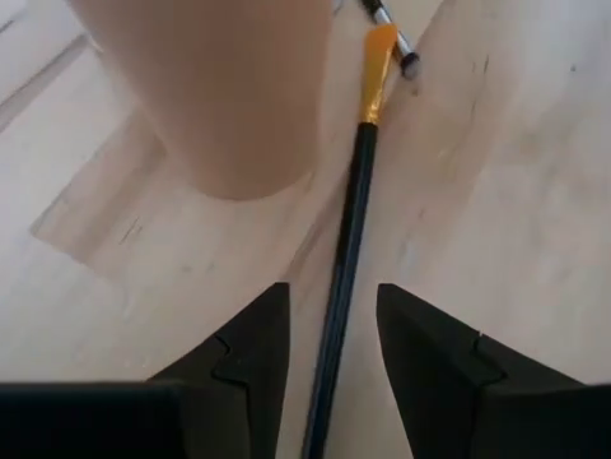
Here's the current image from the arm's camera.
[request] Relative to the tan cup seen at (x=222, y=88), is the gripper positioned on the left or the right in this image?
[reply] Right
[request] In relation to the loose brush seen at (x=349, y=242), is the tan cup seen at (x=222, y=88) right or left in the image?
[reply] Left
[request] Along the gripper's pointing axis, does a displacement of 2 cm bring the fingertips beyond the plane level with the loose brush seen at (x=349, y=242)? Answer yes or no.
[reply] No
